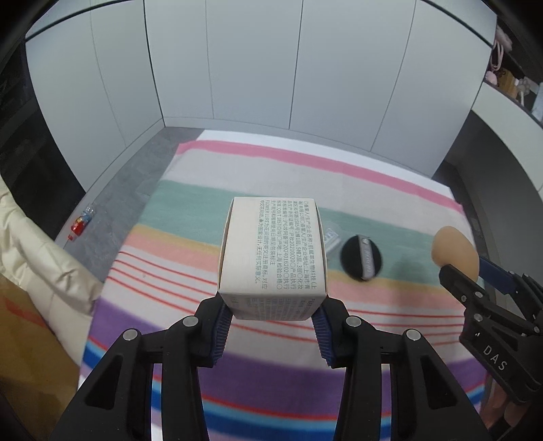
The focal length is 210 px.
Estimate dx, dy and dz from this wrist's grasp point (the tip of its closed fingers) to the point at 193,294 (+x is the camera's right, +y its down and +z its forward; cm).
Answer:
(-7.9, 3.2, 6.8)

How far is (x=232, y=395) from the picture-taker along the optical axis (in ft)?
0.475

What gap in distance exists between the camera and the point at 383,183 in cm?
30.9

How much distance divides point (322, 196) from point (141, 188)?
0.965 metres

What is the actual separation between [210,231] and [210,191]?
0.066 m

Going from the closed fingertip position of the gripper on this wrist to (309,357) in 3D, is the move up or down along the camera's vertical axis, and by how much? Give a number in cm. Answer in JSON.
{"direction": "down", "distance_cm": 8.8}

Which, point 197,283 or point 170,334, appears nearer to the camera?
point 170,334

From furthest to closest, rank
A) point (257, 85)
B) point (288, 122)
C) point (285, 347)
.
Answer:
point (288, 122) → point (257, 85) → point (285, 347)

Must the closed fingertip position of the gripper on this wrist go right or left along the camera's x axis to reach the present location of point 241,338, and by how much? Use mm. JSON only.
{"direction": "left", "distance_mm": 27}

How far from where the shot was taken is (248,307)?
0.092 m

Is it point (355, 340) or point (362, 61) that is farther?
point (362, 61)

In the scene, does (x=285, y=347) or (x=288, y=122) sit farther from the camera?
(x=288, y=122)

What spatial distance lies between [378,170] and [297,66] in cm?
77.9

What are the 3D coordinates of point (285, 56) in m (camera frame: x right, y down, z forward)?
(0.073, -0.799, 0.716)

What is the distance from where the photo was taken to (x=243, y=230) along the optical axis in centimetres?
9.4

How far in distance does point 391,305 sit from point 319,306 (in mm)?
165

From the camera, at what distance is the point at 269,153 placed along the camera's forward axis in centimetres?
32.8

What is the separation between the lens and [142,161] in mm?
1016

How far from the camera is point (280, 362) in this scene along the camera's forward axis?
6.53 inches

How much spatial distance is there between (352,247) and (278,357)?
14.2 centimetres

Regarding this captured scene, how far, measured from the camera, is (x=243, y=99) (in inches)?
38.41

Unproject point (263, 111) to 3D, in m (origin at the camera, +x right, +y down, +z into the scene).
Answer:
(-0.037, -0.642, 1.005)

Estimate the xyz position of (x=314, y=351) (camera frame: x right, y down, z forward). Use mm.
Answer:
(43, 117, 173)

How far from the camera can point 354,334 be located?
69 millimetres

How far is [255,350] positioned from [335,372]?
8.2 cm

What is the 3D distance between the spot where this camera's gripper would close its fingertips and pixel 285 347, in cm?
9.0

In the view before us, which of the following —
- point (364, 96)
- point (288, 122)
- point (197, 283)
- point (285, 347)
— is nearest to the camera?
point (285, 347)
